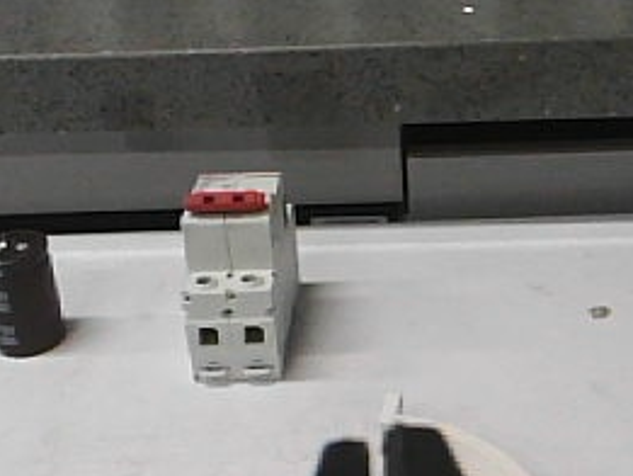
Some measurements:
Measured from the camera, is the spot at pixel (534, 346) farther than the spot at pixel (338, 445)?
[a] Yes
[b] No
a

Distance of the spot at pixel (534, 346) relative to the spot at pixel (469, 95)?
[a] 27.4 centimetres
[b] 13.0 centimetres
b

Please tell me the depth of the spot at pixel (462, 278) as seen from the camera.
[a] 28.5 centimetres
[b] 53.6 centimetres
b

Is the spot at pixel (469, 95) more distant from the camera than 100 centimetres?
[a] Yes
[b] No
b

